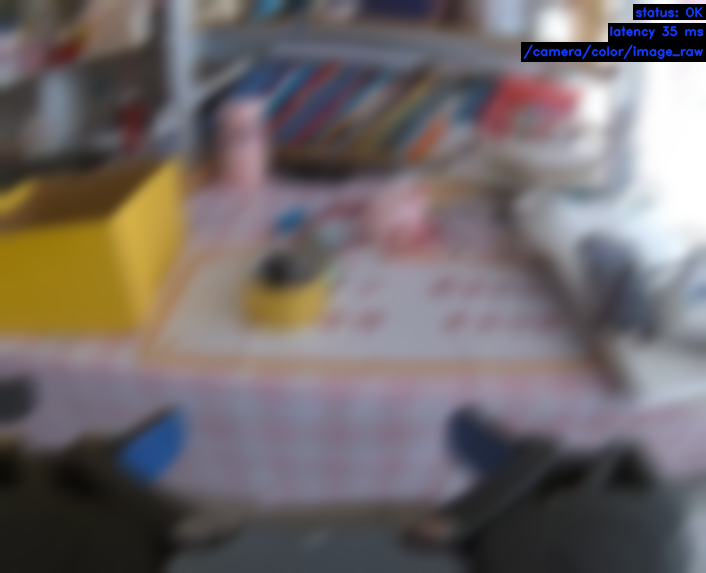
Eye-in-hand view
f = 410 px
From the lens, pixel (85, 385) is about 30.1 centimetres away.
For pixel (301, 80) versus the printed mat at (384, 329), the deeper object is pixel (301, 80).
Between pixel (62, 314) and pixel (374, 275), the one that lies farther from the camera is pixel (374, 275).
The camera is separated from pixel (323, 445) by 32.6 centimetres.
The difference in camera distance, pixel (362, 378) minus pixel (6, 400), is 20.5 centimetres.
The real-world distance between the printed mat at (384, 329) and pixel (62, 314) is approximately 30.6 centimetres.
